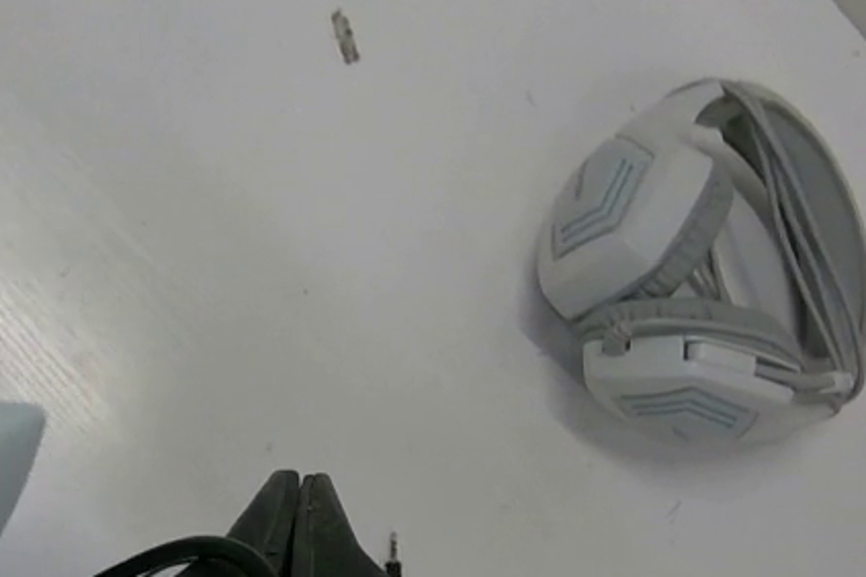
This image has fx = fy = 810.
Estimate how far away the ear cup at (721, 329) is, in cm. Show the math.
True span ≈ 9.2 cm
Endpoints: (591, 315), (793, 338)
Apparent span = √((793 − 591)² + (338 − 315)²) = 203 px
Distance = focal length × true span / apparent span = 810 × 9.2 / 203 = 36.7 cm
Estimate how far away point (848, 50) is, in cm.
54.1
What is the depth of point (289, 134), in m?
0.421
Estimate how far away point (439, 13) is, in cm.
45.8
